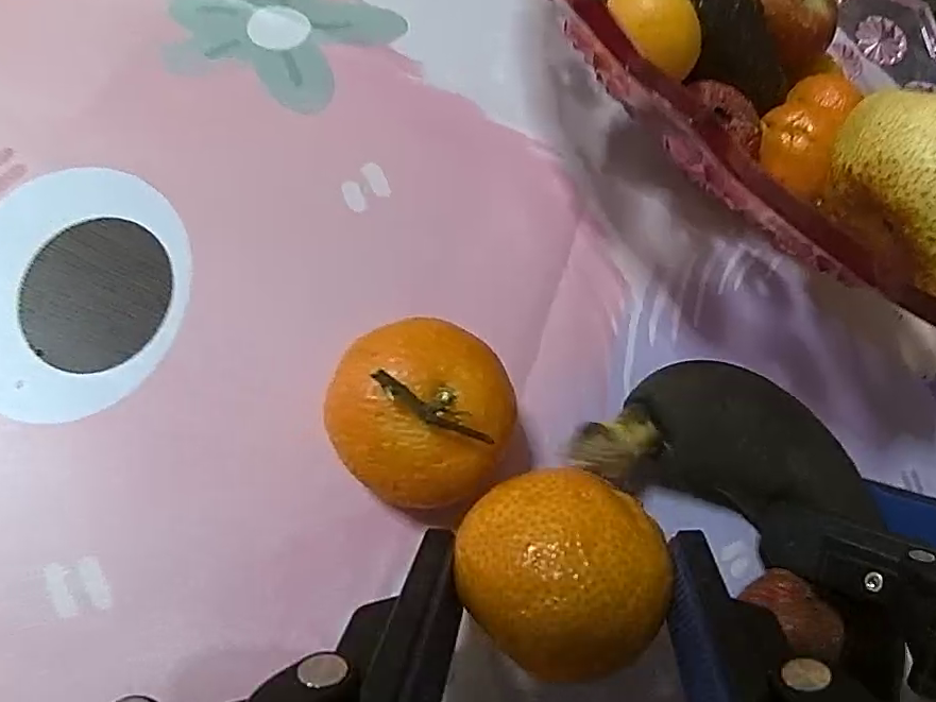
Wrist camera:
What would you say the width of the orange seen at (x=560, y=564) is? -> A gripper closing on the orange seen at (x=560, y=564) needs an opening of about 0.037 m.
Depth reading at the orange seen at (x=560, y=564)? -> The distance between the lens and the orange seen at (x=560, y=564) is 0.098 m.
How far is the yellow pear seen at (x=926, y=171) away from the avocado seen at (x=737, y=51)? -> The actual distance between the yellow pear seen at (x=926, y=171) and the avocado seen at (x=737, y=51) is close to 0.081 m.
